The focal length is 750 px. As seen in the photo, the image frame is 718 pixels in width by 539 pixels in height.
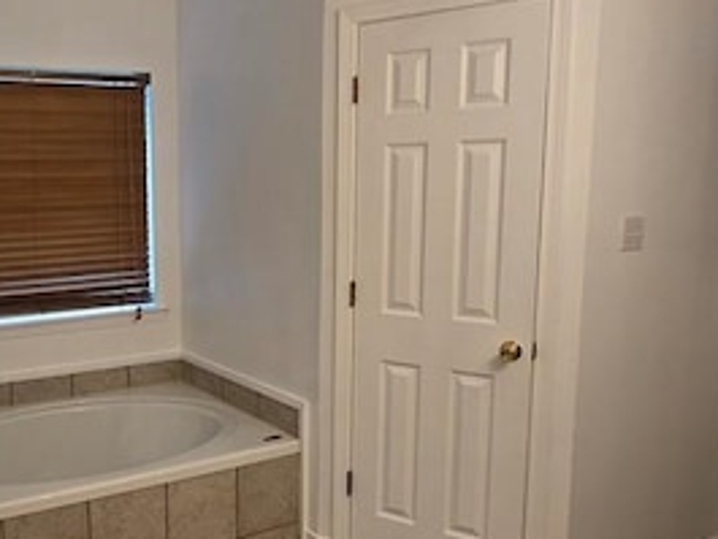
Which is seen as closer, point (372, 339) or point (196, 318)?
point (372, 339)

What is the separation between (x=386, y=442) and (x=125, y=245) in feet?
4.97

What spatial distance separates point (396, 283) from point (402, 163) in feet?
1.29

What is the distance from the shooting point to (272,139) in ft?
9.52

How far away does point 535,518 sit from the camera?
8.31 feet

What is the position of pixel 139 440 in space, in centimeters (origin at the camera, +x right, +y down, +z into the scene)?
(-99, 77, 322)

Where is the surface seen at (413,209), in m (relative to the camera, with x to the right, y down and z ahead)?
(0.14, -0.19, 2.58)

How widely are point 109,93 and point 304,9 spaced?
3.53 feet

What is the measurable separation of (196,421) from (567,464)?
4.83 ft

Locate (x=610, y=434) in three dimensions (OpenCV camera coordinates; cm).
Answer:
(74, 52, 261)

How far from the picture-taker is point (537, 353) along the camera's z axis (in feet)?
8.11

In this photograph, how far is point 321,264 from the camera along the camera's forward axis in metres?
2.70

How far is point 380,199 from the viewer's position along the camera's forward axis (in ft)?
8.55

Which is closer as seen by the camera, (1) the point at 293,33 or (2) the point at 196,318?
(1) the point at 293,33

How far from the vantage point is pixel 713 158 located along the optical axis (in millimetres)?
2786

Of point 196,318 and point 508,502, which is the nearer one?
point 508,502

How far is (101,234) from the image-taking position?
129 inches

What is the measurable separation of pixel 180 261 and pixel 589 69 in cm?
195

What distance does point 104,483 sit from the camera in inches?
93.0

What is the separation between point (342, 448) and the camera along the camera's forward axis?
275 cm

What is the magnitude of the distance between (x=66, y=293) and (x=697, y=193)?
7.84ft
